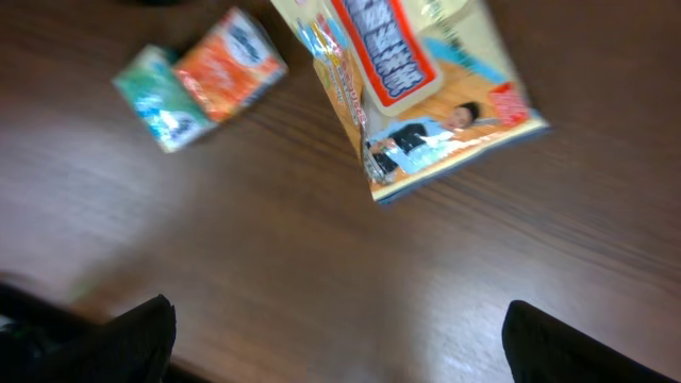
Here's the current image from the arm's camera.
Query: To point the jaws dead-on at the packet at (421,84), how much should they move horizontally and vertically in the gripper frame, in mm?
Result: Aligning the claw with the packet at (421,84) in the gripper's frame takes 59mm to the right and 38mm up.
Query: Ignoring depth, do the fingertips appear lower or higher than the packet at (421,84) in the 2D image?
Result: The fingertips are lower in the 2D image.
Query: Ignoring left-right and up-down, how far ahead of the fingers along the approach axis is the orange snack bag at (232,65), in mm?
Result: Roughly 211mm.
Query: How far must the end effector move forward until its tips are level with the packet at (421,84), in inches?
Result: The packet at (421,84): 7.2in.
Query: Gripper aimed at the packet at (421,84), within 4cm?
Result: no
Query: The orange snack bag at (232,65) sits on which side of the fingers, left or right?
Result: Left.
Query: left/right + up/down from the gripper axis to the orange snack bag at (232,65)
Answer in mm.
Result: It's 83mm to the left and 49mm up in the gripper's frame.
